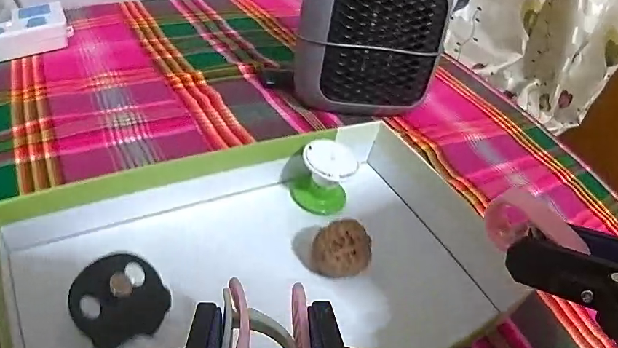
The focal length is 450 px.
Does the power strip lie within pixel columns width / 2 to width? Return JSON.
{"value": "no"}
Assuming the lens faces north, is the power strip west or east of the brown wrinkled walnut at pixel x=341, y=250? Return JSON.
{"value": "west"}
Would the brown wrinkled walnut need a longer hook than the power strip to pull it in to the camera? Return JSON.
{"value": "no"}
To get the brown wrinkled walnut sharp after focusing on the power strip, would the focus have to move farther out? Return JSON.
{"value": "no"}
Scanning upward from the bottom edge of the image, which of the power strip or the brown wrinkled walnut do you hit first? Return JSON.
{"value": "the brown wrinkled walnut"}
